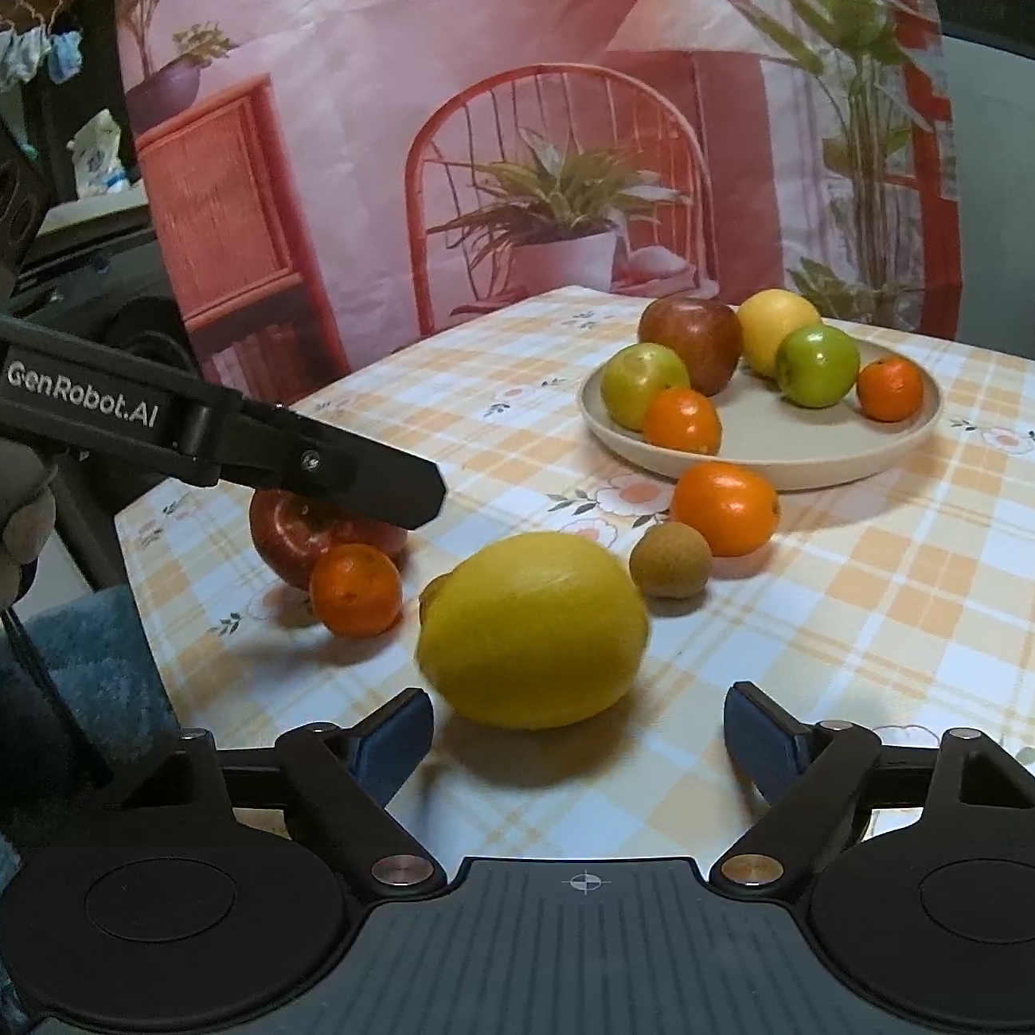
<question>Check which of the tablecloth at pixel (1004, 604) and the lemon is farther from the camera.
(1) the tablecloth (2) the lemon</question>
<answer>(1) the tablecloth</answer>
<question>Determine the physical width of the lemon.
(1) 95 millimeters (2) 55 millimeters</question>
<answer>(2) 55 millimeters</answer>
<question>So how far away from us is the plate in this picture?
(1) 221 millimeters (2) 410 millimeters (3) 760 millimeters (4) 119 millimeters</question>
<answer>(1) 221 millimeters</answer>
